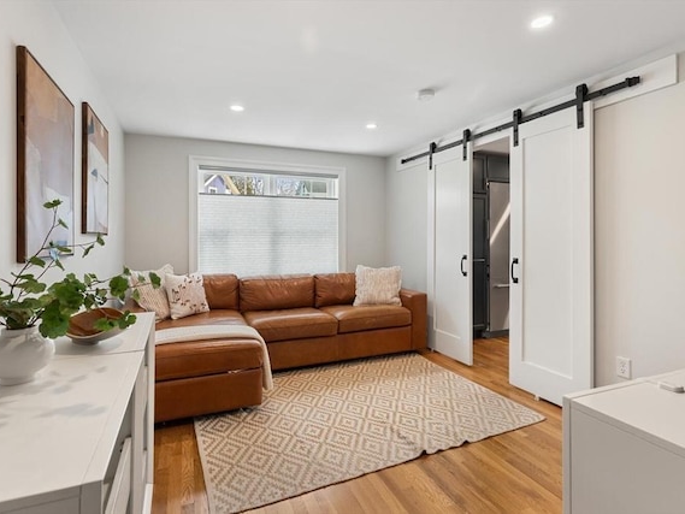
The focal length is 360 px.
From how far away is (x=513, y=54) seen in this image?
226 centimetres

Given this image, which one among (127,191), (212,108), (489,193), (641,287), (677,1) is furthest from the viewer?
(489,193)

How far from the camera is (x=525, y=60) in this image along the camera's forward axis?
234 centimetres

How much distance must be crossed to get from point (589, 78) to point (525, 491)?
2.64 m

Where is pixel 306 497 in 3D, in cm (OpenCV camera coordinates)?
(-18, 116, 174)

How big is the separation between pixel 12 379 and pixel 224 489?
1282mm

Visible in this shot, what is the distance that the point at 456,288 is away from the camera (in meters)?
3.75

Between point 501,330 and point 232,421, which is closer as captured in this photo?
point 232,421

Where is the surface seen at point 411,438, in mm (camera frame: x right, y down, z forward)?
(423, 1129, 2259)

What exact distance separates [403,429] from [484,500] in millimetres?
687

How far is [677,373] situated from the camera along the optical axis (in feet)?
4.38

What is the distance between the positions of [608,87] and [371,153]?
9.00 ft

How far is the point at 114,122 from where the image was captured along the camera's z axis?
3.19 m

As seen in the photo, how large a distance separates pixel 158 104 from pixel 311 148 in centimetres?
191

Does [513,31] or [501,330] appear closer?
[513,31]

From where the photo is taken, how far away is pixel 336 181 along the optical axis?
15.8 ft

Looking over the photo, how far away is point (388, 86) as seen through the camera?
8.84ft

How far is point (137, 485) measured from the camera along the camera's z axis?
1.13 metres

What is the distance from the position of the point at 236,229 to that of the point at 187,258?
65 centimetres

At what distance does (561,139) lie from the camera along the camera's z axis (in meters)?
2.73

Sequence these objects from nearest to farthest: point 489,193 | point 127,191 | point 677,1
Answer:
point 677,1, point 127,191, point 489,193

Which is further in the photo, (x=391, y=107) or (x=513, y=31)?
(x=391, y=107)

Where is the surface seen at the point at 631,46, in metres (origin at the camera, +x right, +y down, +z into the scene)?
(1.69, -1.24, 2.19)
